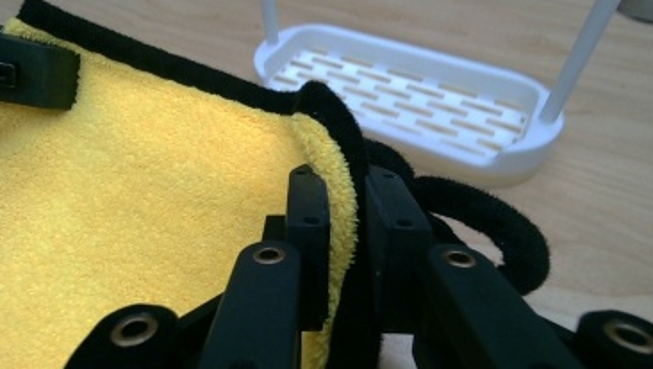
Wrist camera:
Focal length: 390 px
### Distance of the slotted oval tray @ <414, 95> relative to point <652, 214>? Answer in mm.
123

